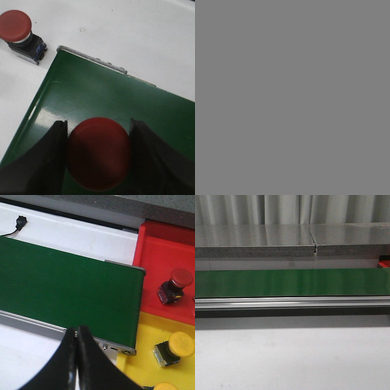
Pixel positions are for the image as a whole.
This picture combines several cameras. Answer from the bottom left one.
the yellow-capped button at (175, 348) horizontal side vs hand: Right.
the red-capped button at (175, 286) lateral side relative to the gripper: Right.
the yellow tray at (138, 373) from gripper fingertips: 11 in.
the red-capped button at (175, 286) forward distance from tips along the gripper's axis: 10 in.
